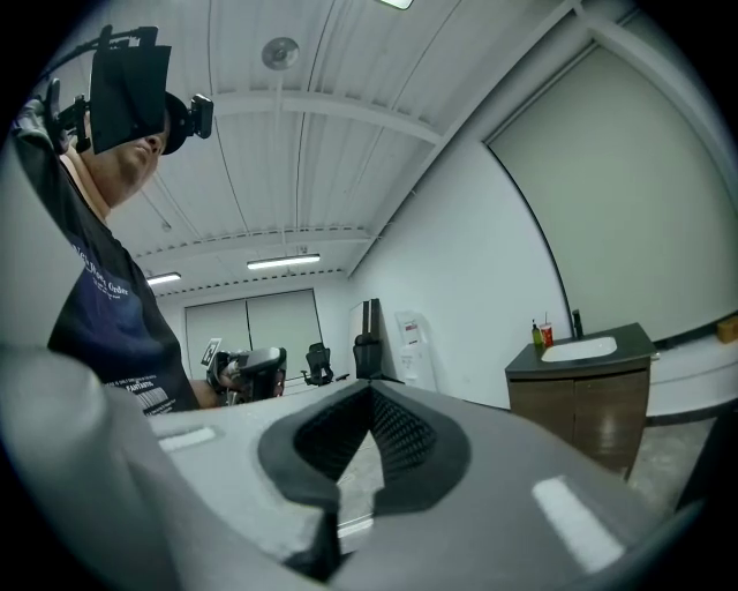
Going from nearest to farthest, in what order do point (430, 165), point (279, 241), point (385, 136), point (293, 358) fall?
point (385, 136) → point (430, 165) → point (279, 241) → point (293, 358)

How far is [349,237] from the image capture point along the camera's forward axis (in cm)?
275.8

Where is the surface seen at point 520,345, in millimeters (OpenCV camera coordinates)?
(1184, 378, 1115)

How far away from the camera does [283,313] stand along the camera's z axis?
3.957m

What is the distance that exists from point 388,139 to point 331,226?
5.015 ft

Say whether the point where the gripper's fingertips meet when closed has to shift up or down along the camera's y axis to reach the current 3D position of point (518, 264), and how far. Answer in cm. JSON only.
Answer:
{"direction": "up", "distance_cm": 30.5}

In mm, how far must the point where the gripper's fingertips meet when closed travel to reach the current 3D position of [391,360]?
3300

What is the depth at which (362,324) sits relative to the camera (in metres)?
3.177

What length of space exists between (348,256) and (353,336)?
5.818ft

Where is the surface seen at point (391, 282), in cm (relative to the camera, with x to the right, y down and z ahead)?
(31.1, -25.9, 278.3)

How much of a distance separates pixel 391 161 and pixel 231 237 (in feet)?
7.729

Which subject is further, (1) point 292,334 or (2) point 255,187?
(1) point 292,334

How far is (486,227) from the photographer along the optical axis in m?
1.259

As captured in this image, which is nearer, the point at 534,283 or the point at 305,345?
the point at 534,283

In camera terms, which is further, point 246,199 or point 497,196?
point 246,199

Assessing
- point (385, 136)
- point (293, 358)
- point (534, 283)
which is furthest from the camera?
point (293, 358)

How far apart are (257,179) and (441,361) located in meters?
2.895

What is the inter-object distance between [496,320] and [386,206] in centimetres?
195.2

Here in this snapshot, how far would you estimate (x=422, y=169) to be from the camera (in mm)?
1570

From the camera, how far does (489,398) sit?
1.389m

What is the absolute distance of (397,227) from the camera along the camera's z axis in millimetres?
2407

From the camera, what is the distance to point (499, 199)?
1085 mm

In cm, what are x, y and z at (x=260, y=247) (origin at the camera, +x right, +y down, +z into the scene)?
(-163.6, -74.1, 223.0)

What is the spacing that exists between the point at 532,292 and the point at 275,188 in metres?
2.562

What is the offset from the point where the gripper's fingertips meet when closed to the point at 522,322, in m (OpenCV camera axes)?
(1.171, 0.135, 0.985)

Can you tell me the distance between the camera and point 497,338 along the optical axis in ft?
4.293

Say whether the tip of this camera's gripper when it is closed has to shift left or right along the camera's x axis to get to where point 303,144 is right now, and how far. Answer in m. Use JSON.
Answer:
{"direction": "left", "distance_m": 0.603}
